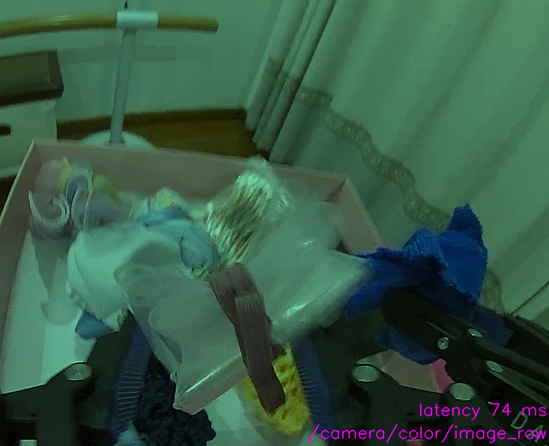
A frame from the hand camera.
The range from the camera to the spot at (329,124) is 1333 millimetres.
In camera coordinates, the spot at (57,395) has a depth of 58 millimetres.
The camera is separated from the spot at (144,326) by 93 millimetres.
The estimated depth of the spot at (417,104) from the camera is 1027 millimetres.
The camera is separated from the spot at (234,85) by 1585 millimetres.
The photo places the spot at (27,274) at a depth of 214 millimetres.
